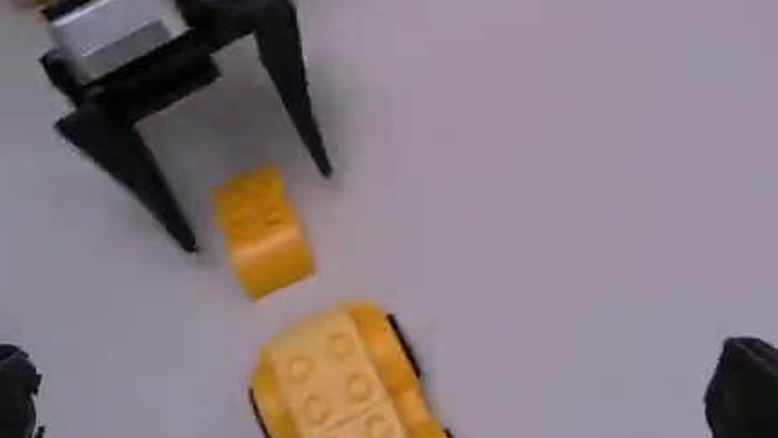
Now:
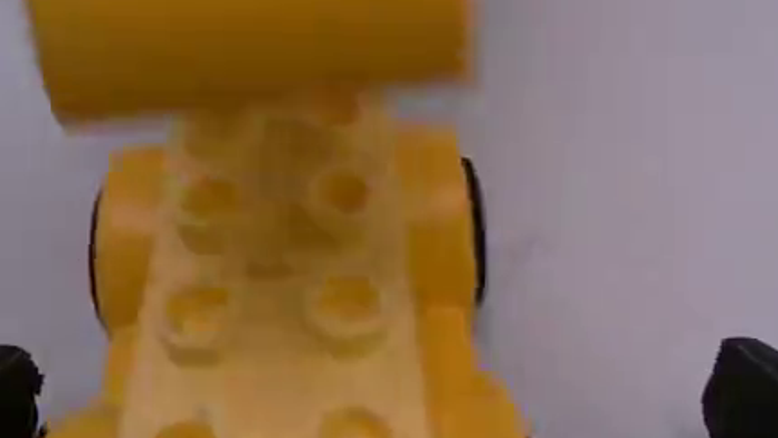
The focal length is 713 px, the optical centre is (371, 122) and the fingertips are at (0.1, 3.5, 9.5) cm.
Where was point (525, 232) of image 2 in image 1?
[430, 318]
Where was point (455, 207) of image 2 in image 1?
[392, 350]
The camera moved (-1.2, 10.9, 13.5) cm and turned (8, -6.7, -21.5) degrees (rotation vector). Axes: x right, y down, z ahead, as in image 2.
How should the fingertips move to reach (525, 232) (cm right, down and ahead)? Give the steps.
Same point in image 1: (430, 318)
Lens distortion: small
With the camera's turn undone = (430, 318) rotated by (-8, 6.7, 21.5) degrees = (418, 455)
Shift in y = 455 - 232 = 223 px
Pixels from centre = 455 - 122 = 333 px
Depth = (focal length × move down - pixels from centre × move ahead) / shift = (713 × 10.9 - 333 × 13.5) / 223 = (7771.7 - 4495.5) / 223 = 3276.2 / 223 = 14.7 cm
Right of the camera = (x - centre x) × depth / focal length = (525 - 371) × 14.7 / 713 = 3.2 cm
Down from the camera = (y - centre y) × depth / focal length = (232 - 122) × 14.7 / 713 = 2.3 cm
From the fingertips = (right, down, depth) - fingertips = (3.2, 2.3, 14.7) - (0.1, 3.5, 9.5) = (3.1, -1.2, 5.2) cm
Is that point where the fingertips would close? no
